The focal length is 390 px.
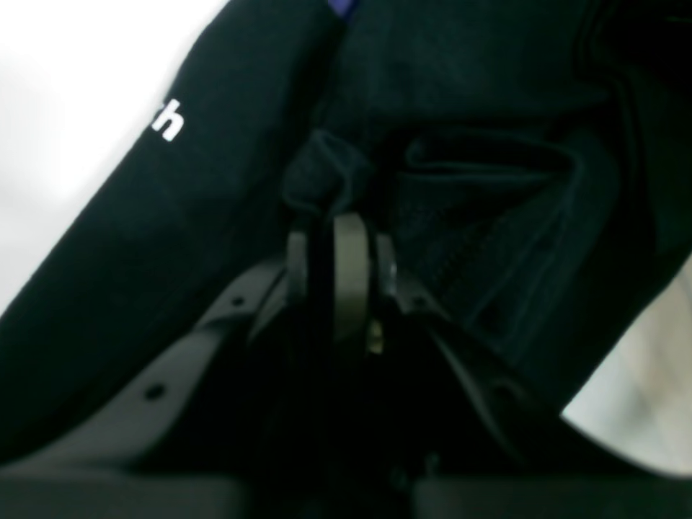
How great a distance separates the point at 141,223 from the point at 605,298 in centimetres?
17.8

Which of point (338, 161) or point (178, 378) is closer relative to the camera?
point (178, 378)

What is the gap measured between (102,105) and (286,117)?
54mm

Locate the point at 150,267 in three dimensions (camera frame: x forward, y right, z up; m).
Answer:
(0.122, -0.062, -0.003)

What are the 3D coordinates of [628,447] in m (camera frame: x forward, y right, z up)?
(0.203, 0.146, -0.097)

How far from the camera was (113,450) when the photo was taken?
0.167 feet

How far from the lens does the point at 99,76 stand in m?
0.112

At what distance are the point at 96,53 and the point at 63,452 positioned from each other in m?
0.111

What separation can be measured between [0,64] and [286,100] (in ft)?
0.262

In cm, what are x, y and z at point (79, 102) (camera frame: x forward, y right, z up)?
(11.2, -7.8, 4.6)

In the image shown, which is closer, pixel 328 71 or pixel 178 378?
pixel 178 378

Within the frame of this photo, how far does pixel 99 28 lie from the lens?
0.111m

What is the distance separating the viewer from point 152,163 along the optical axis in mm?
119

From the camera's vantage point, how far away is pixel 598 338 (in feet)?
0.538

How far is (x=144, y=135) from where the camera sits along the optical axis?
118mm

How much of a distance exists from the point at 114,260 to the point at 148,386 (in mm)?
71

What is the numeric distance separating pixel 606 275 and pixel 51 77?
20.8 centimetres

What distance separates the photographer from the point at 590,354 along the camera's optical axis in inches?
6.45

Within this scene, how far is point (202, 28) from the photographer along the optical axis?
119mm

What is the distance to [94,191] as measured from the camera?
0.116m

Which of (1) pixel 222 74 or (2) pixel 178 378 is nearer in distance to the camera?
(2) pixel 178 378
